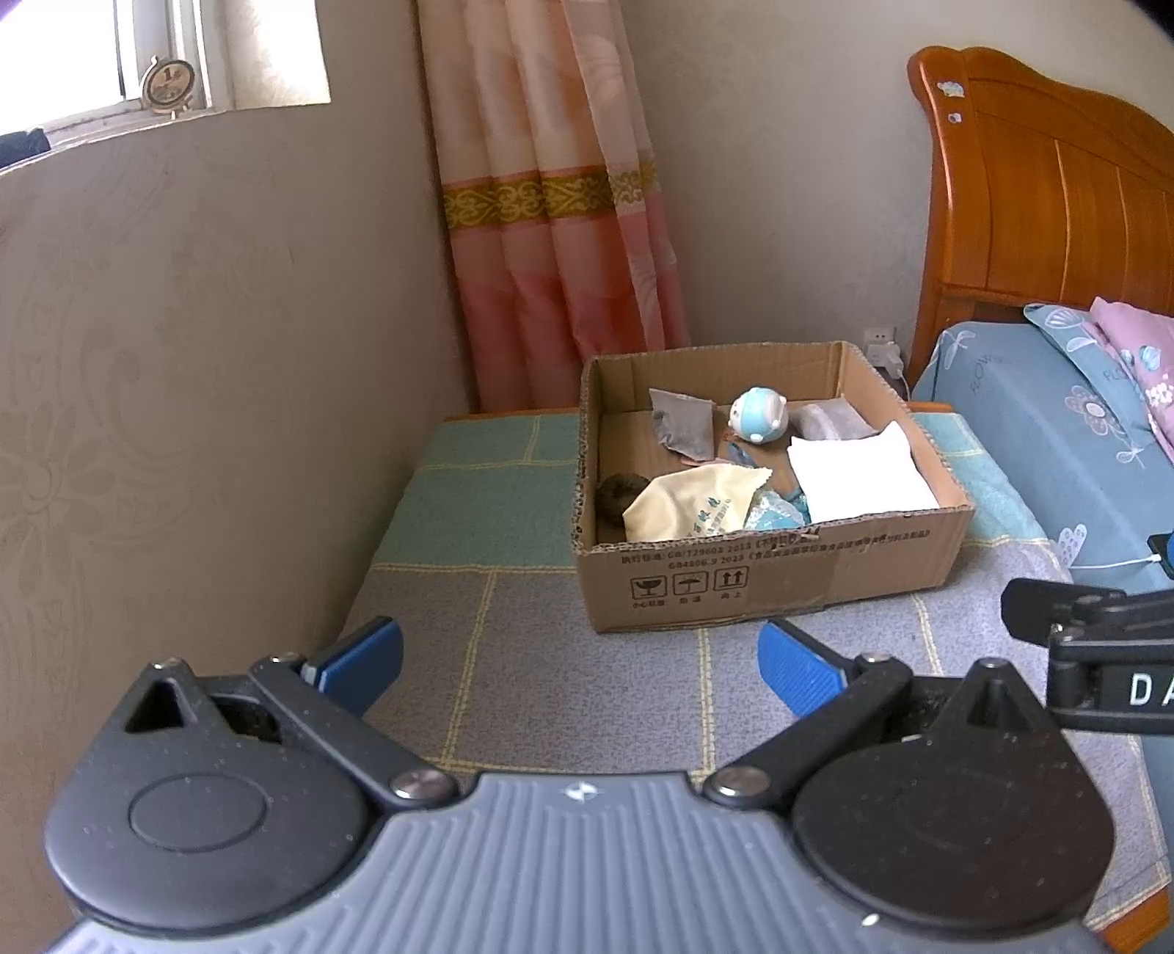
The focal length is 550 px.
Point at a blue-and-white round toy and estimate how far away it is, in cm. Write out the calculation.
Position in the image: (759, 415)
Edges: (728, 415), (789, 415)
Size in the image = 789 - 728 = 61 px
Real size ~ 5.1 cm
Depth = focal length * real size / size in the image = 550 * 5.1 / 61 = 46.0 cm
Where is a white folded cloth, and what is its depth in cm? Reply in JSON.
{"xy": [858, 474], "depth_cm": 38.4}
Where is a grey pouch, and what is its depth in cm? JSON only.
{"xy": [682, 425], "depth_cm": 45.4}
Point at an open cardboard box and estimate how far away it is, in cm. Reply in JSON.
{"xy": [771, 580], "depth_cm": 31.2}
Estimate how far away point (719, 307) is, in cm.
114.9
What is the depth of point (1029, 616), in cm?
11.8
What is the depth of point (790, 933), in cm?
3.5
